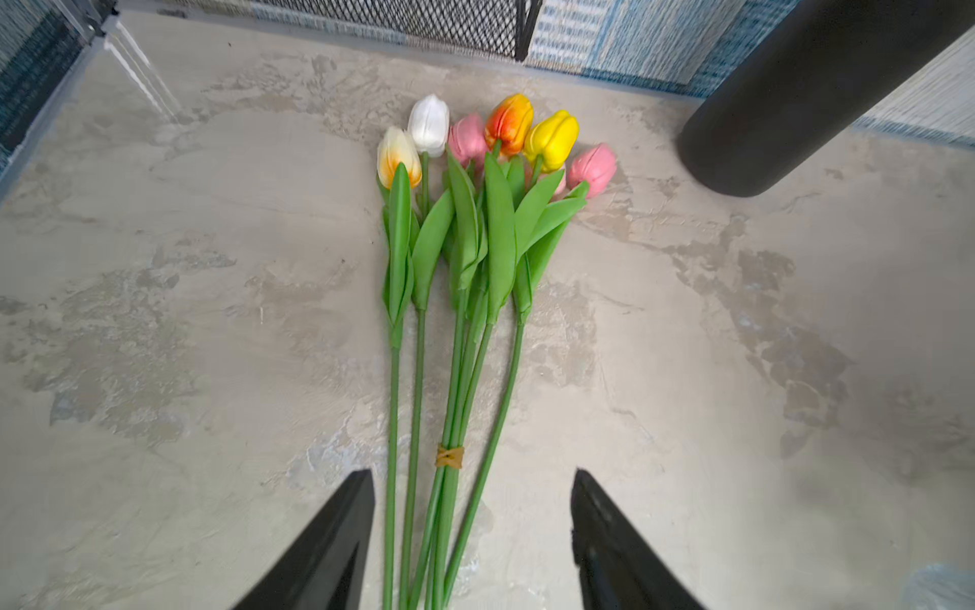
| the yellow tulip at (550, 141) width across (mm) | 31 |
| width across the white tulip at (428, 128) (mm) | 32 |
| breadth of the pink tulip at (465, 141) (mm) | 31 |
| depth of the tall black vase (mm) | 228 |
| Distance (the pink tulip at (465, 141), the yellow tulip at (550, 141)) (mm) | 67 |
